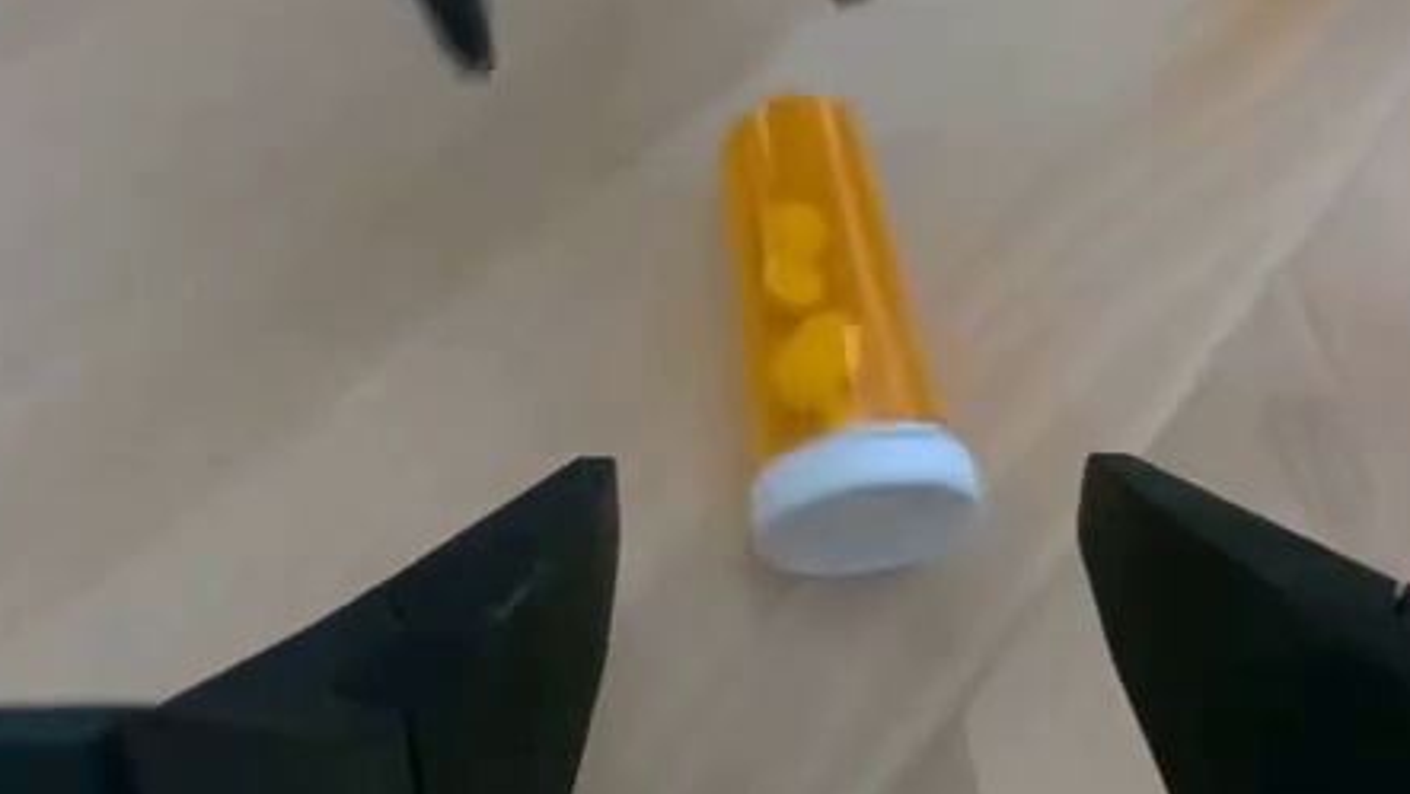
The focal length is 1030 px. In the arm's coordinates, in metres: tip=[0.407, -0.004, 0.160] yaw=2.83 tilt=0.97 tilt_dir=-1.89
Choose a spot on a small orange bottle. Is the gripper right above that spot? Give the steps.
Small orange bottle: at (866, 502)
Going straight down, the gripper lands at: (841, 514)
Gap right in the picture ≈ 0.003 m
Gap up in the picture ≈ 0.002 m
Picture right, in the arm's axes = (cos(yaw), sin(yaw)) = (cos(2.83), sin(2.83)) = (-0.952, 0.307)
Picture up, in the arm's axes = (-sin(yaw), cos(yaw)) = (-0.307, -0.952)
Move = gap right × picture right + gap up × picture up = 0.003 × (-0.952, 0.307) + 0.002 × (-0.307, -0.952) = (-0.003, -0.001) m
New position = tip + move = (0.407, -0.004) + (-0.003, -0.001) = (0.404, -0.005) m
Distance to move = √((-0.003)² + (-0.001)²) = 0.003 m
Lined up (within 0.02 m)? 0.003 < 0.02, so yes
